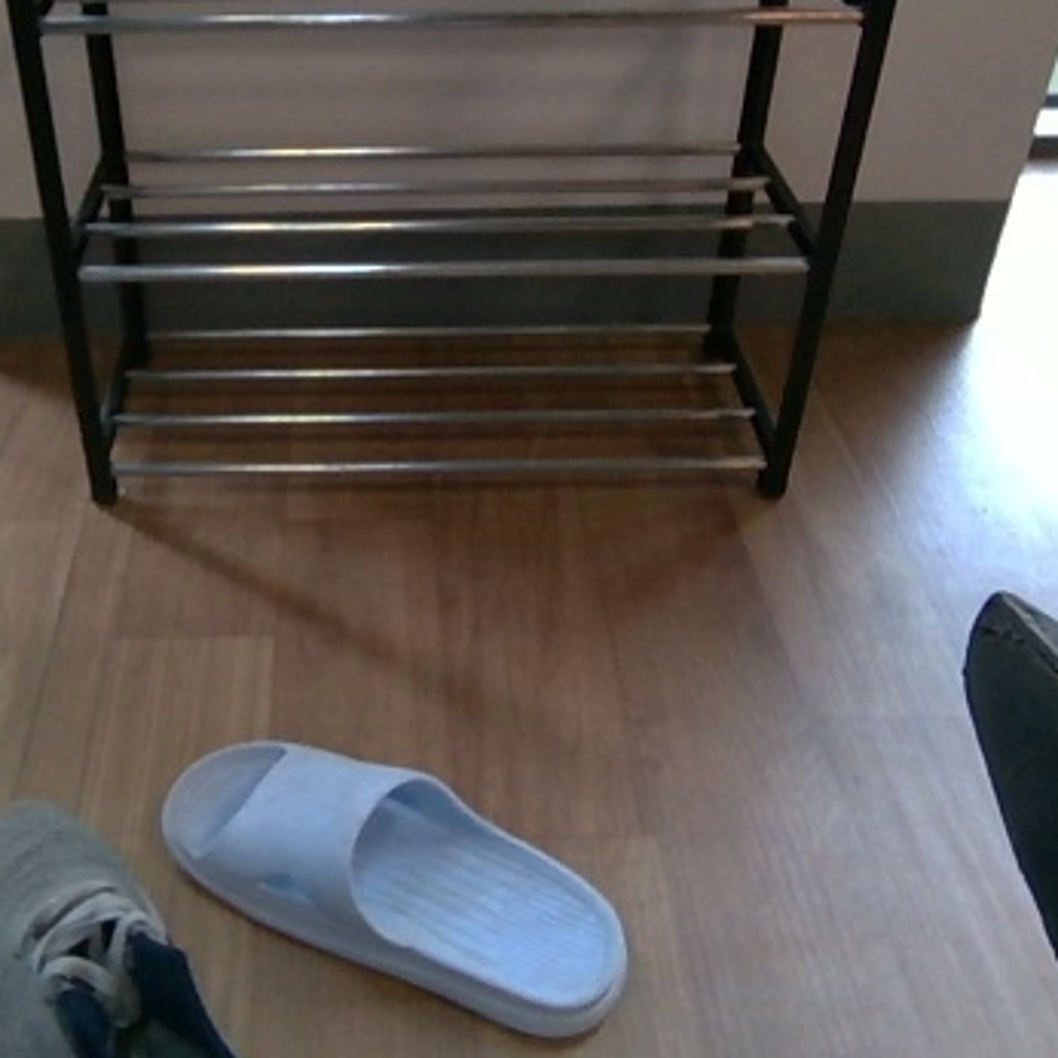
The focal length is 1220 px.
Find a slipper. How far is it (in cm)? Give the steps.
Position in the image: (359, 857)
Opposite edges: (178, 781), (624, 965)
Apparent span = √((624 − 178)² + (965 − 781)²) = 482 px
Physical span ≈ 24.1 cm
Depth = focal length × physical span / apparent span = 1220 × 24.1 / 482 = 61.0 cm
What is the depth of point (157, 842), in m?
0.656
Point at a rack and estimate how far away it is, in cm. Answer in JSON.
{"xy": [631, 389], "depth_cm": 100.7}
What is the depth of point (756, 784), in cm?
68.6
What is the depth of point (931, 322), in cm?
110.6
